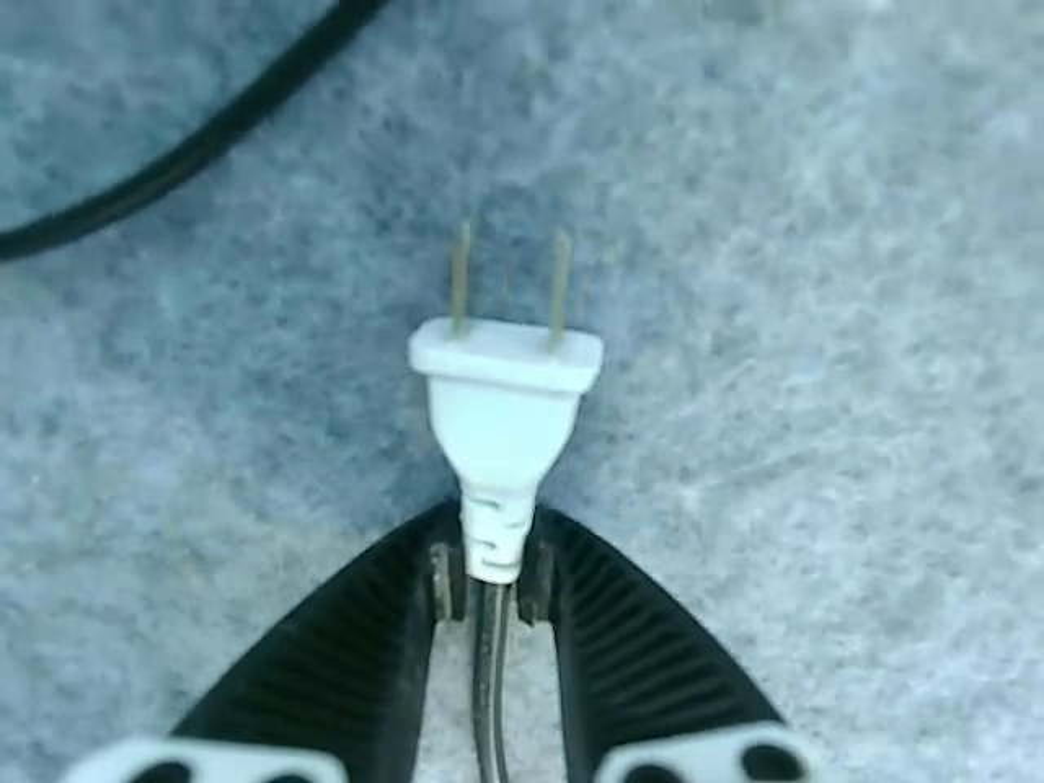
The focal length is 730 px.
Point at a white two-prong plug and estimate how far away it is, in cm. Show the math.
Location: (509, 384)
Opposite edges: (411, 364), (573, 428)
Span in pixels = √((573 - 411)² + (428 - 364)²) = 174 px
Actual span ≈ 2.2 cm
Depth = focal length × actual span / span in pixels = 730 × 2.2 / 174 = 9.2 cm
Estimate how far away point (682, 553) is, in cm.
11.8
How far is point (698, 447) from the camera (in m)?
0.109
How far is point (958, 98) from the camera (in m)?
0.088
